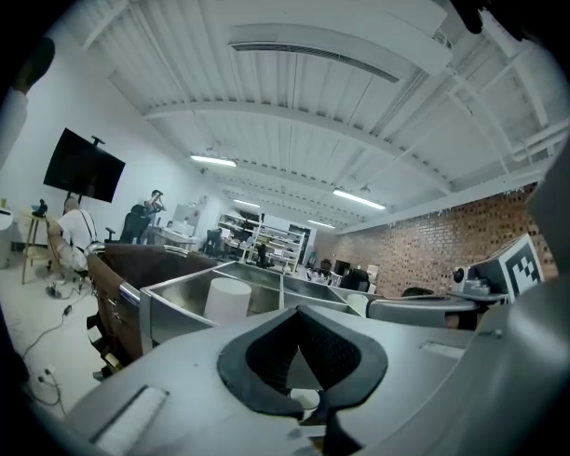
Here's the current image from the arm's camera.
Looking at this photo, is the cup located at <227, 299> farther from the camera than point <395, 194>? no
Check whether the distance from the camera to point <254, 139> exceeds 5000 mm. no
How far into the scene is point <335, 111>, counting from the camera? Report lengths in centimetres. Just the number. 134.2
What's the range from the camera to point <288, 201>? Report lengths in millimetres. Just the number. 4023
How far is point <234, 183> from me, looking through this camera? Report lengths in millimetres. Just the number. 4031
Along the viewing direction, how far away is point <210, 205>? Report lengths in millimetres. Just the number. 4136
